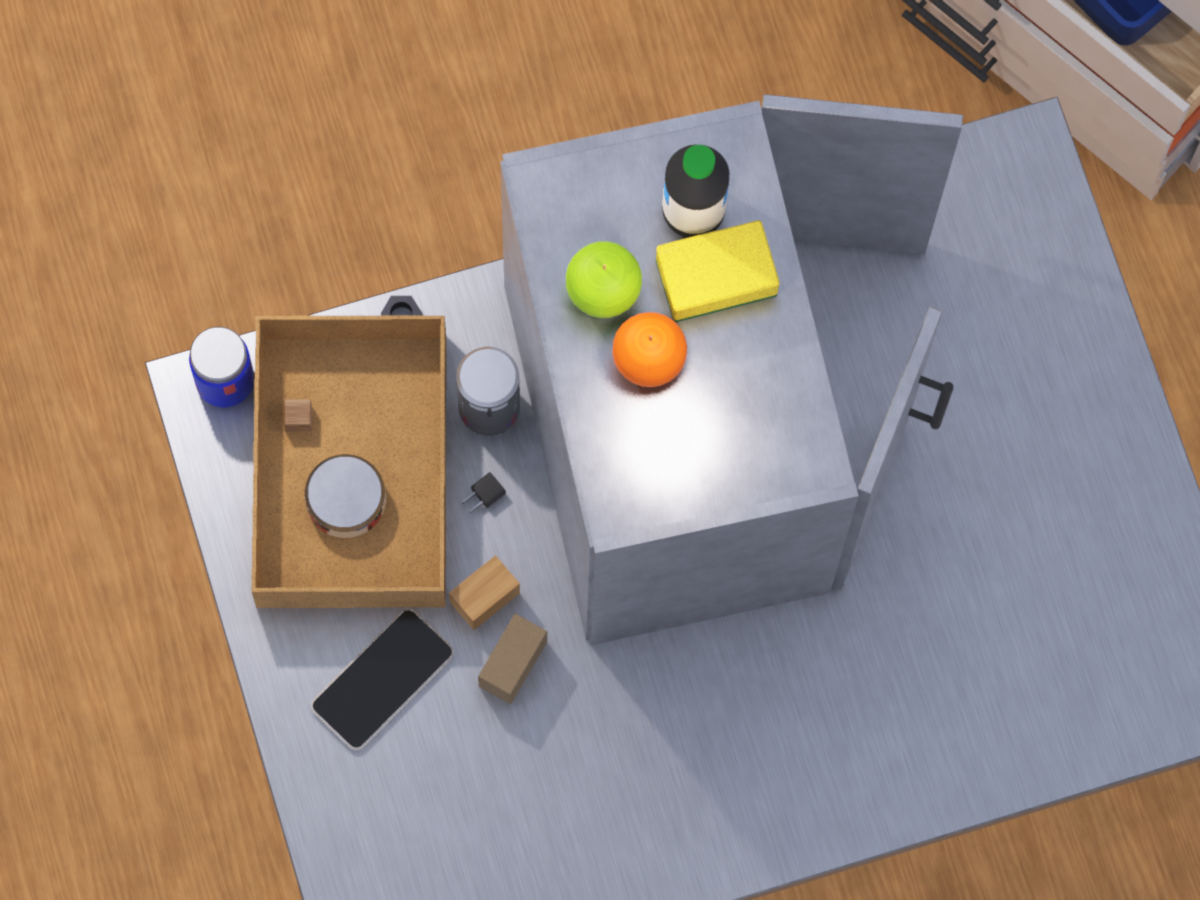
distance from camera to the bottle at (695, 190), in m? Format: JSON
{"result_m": 3.87}
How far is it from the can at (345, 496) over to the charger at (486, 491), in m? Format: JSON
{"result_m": 0.15}
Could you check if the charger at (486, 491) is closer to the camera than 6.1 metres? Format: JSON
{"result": true}
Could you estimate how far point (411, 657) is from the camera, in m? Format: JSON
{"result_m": 4.27}
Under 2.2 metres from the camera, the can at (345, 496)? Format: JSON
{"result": false}
